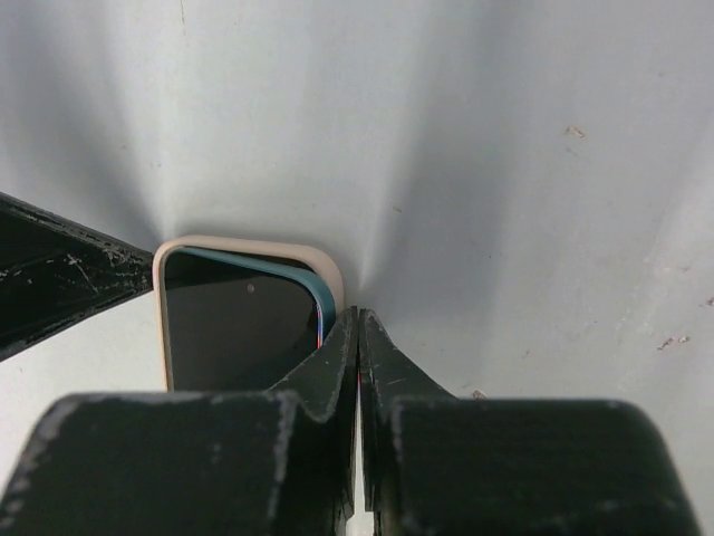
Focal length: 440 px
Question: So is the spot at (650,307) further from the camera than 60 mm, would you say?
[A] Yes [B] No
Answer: A

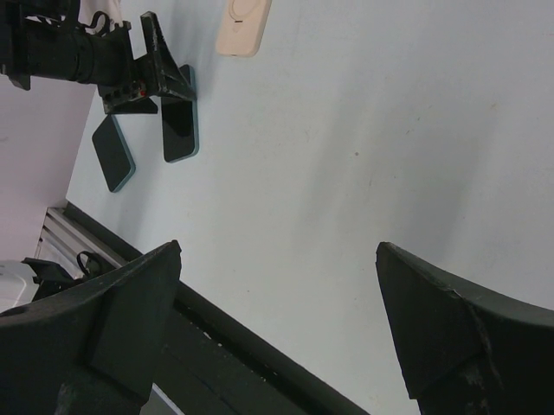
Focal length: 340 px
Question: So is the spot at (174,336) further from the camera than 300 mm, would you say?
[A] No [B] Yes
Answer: B

